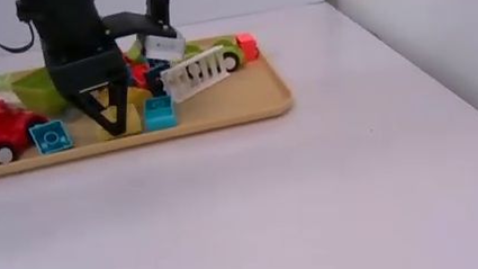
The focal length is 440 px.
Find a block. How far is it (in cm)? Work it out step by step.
Location: (51, 139)
Edge pixels: (34, 142), (66, 133)
Span in the image = √((66 - 34)² + (142 - 133)²) = 33 px
Actual span ≈ 3.5 cm
Distance from the camera = focal length · actual span / span in the image = 440 · 3.5 / 33 = 46.7 cm
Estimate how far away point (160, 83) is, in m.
0.559
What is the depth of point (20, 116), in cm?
48.7
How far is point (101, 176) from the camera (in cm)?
44.7
